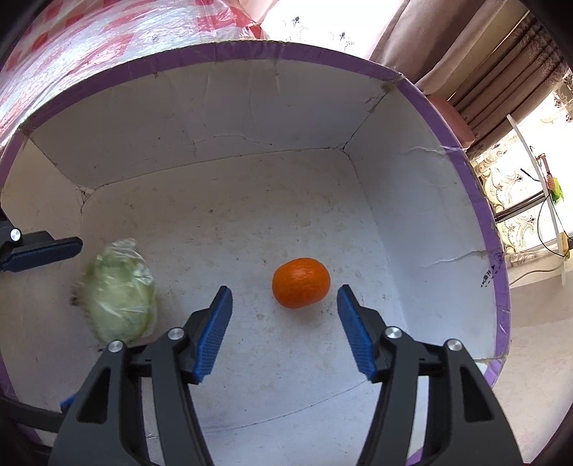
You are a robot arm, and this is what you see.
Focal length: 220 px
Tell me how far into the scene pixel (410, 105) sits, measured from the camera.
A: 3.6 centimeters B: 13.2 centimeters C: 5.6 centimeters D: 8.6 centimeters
B: 13.2 centimeters
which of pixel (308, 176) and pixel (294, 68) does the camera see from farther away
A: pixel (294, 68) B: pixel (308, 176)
B: pixel (308, 176)
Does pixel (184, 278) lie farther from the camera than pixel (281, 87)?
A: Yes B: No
A: Yes
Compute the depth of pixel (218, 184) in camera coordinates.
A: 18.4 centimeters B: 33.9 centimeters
A: 18.4 centimeters
